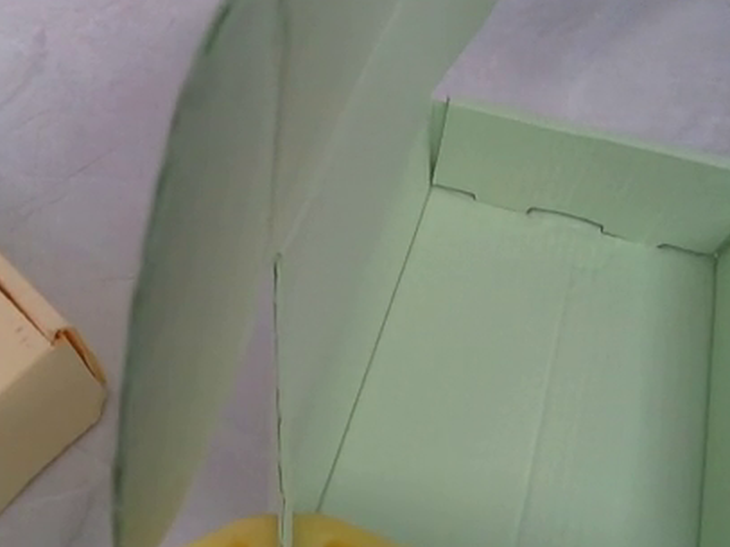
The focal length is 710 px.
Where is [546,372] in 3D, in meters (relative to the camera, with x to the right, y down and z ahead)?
(0.055, 0.031, 0.225)

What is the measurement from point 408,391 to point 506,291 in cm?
4.8

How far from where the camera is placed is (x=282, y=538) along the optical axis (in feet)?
0.266

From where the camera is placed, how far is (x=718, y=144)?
0.281 m

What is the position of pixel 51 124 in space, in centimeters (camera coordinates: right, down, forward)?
(-12.7, -6.0, 27.3)

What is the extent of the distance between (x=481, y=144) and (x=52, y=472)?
17.2 cm

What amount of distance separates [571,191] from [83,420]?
0.174m

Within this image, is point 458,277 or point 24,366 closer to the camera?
point 24,366

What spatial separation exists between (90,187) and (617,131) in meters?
0.202

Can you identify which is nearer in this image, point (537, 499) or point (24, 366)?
point (24, 366)

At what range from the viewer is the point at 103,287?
23.8 centimetres

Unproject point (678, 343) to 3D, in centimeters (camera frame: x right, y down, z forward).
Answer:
(9.7, 2.2, 23.1)

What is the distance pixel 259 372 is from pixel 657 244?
14.0 cm

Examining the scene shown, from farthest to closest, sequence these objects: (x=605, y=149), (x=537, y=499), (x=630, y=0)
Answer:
(x=630, y=0)
(x=605, y=149)
(x=537, y=499)

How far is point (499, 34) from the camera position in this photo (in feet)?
1.006

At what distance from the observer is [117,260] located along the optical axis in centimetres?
24.4

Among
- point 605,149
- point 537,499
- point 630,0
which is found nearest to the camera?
point 537,499

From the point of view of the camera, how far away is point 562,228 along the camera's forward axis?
0.823 ft

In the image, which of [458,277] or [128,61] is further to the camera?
[128,61]

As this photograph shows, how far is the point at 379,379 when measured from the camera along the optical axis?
221 mm

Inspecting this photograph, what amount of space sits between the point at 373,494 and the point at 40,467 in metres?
0.101

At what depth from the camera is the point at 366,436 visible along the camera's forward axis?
212mm

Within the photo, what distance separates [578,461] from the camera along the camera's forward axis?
0.212 meters
